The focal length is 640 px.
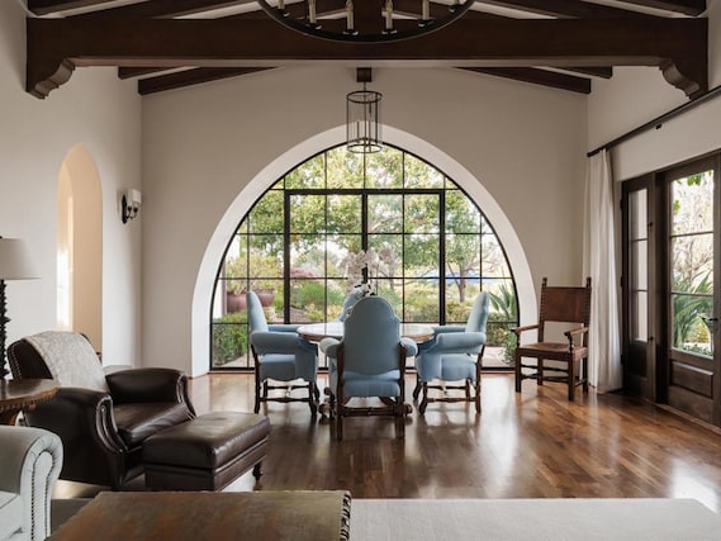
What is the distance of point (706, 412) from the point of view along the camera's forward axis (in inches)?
193

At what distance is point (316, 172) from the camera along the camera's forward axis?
7.70m

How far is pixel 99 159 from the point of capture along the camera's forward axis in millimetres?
5878

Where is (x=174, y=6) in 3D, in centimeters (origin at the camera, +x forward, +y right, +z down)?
(529, -155, -219)

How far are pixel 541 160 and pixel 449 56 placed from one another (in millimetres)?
2730

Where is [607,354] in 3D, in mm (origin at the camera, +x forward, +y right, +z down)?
(6165, 2376, 804)

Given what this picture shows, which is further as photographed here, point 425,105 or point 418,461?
point 425,105

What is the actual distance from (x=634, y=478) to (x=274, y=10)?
10.2 feet

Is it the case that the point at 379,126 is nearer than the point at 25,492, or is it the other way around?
the point at 25,492

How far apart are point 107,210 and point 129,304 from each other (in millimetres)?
1125

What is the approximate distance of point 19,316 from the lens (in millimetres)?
4549

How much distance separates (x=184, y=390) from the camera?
13.0ft

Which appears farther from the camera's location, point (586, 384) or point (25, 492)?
point (586, 384)

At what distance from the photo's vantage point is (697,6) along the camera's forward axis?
4693 mm

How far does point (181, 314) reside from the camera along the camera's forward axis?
6.99 metres

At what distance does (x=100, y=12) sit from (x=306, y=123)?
2.40 metres

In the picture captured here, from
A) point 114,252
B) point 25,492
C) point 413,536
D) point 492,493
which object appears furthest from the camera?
point 114,252

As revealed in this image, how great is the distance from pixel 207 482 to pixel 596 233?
4.74 metres

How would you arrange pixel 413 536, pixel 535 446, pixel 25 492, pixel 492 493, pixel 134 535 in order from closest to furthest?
pixel 134 535 < pixel 25 492 < pixel 413 536 < pixel 492 493 < pixel 535 446

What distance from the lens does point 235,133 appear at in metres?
6.99

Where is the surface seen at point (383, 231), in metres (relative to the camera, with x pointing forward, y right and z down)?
(7.71, 0.27, -0.47)

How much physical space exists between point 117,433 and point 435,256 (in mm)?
5014

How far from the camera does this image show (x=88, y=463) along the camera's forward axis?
3.23 m
